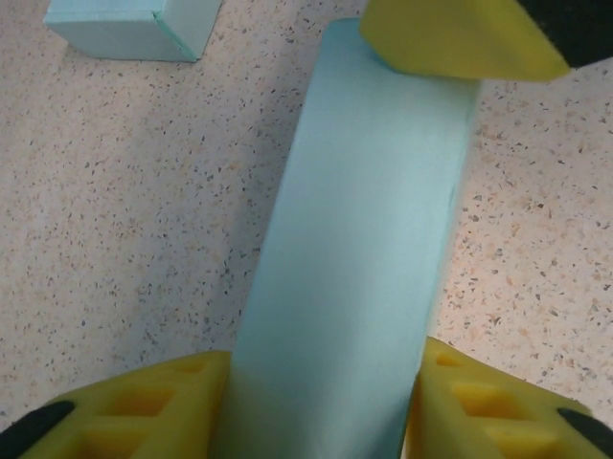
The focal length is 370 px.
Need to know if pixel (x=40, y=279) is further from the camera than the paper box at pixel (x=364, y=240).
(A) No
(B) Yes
(B) Yes

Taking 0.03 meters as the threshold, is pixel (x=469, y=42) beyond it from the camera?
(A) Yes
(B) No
(A) Yes

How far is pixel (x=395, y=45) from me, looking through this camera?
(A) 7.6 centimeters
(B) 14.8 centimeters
(A) 7.6 centimeters

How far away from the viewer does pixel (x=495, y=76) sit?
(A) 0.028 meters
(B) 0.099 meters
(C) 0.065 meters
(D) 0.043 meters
(C) 0.065 meters

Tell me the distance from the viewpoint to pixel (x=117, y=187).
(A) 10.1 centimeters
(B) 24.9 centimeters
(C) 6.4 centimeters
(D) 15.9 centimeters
(B) 24.9 centimeters

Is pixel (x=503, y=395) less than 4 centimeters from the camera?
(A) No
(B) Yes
(A) No

